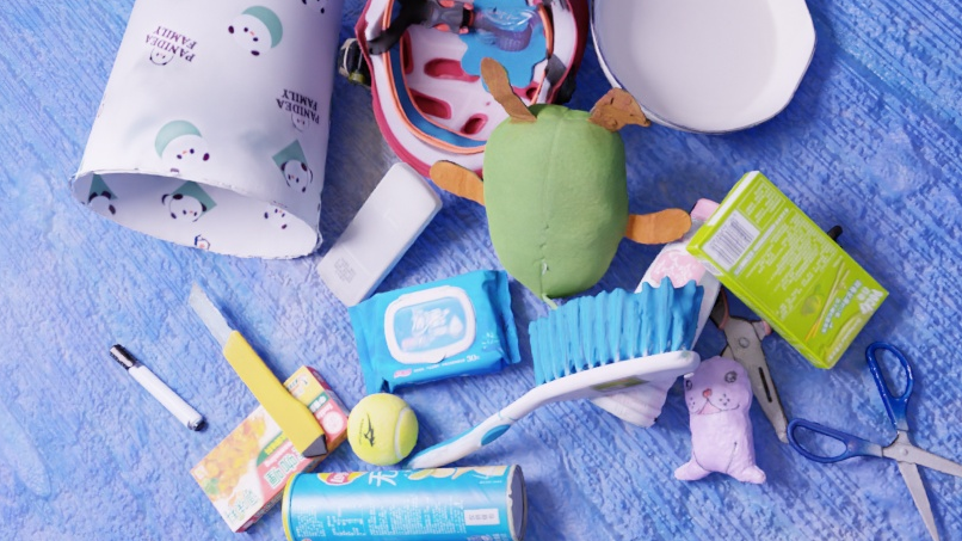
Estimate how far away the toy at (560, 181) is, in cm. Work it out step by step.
Opposite edges: (487, 57), (639, 242)
Real size ≈ 20.1 cm
Size in pixels = √((639 - 487)² + (242 - 57)²) = 239 px
Focal length ≈ 1100 px
Distance = focal length · real size / size in pixels = 1100 · 20.1 / 239 = 92.5 cm
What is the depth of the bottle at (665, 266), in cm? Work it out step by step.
Opposite edges: (718, 203), (618, 418)
Real size ≈ 20.2 cm
Size in pixels = √((718 - 618)² + (418 - 203)²) = 237 px
Distance = focal length · real size / size in pixels = 1100 · 20.2 / 237 = 93.8 cm
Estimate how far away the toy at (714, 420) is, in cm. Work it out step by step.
Opposite edges: (719, 356), (719, 473)
Real size ≈ 9.8 cm
Size in pixels = 473 - 356 = 117 px
Distance = focal length · real size / size in pixels = 1100 · 9.8 / 117 = 92.1 cm
